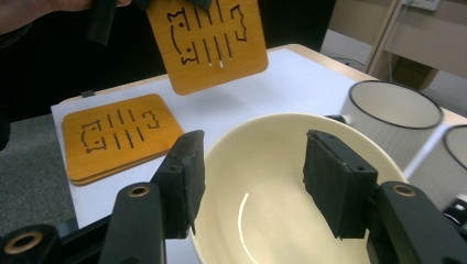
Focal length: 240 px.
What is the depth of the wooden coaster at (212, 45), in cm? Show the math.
Actual size ~ 13.8 cm
Edges: (161, 50), (260, 20)
Size in the image = sqrt((260 - 161)**2 + (50 - 20)**2) = 103 px
Depth = focal length * actual size / size in the image = 240 * 13.8 / 103 = 32.2 cm
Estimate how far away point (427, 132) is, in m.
0.208
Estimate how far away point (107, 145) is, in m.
0.305
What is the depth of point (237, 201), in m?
0.181
